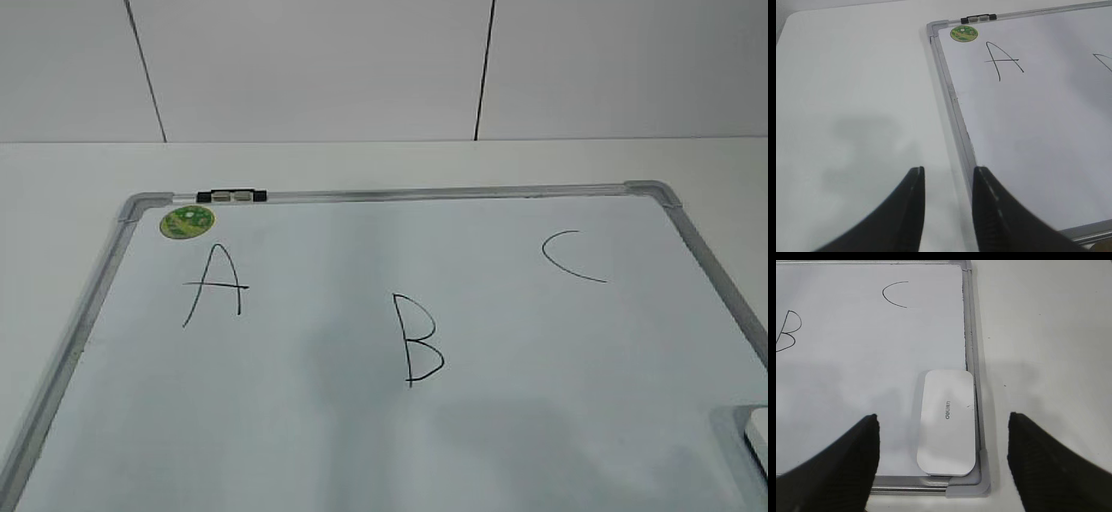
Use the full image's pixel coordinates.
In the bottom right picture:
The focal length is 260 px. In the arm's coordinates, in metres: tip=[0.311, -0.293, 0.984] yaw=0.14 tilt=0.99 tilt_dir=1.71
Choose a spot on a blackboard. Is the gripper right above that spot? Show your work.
Blackboard: pixel (854, 365)
Going straight down, the gripper lands at: (939, 490)
Error right in the image ≈ -0.119 m
Error up in the image ≈ 0.168 m
Image right, in the arm's axes = (cos(yaw), sin(yaw)) = (cos(0.14), sin(0.14)) = (0.990, 0.140)
Image up, in the arm's axes = (-sin(yaw), cos(yaw)) = (-0.140, 0.990)
Move = error right · image right + error up · image up = -0.119 · (0.990, 0.140) + 0.168 · (-0.140, 0.990) = (-0.141, 0.150) m
New position = tip + move = (0.311, -0.293) + (-0.141, 0.150) = (0.170, -0.143) m
Distance to move = √((-0.141)² + 0.150²) = 0.206 m
Lined up (within 0.02 m)? 0.206 ≥ 0.02, so no
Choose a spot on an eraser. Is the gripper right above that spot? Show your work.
Eraser: pixel (946, 422)
Going straight down, the gripper lands at: (939, 490)
Error right in the image ≈ 0.009 m
Error up in the image ≈ 0.063 m
Image right, in the arm's axes = (cos(yaw), sin(yaw)) = (cos(0.14), sin(0.14)) = (0.990, 0.140)
Image up, in the arm's axes = (-sin(yaw), cos(yaw)) = (-0.140, 0.990)
Move = error right · image right + error up · image up = 0.009 · (0.990, 0.140) + 0.063 · (-0.140, 0.990) = (0.000, 0.064) m
New position = tip + move = (0.311, -0.293) + (0.000, 0.064) = (0.311, -0.229) m
Distance to move = √(0.000² + 0.064²) = 0.064 m
Lined up (within 0.02 m)? 0.064 ≥ 0.02, so no
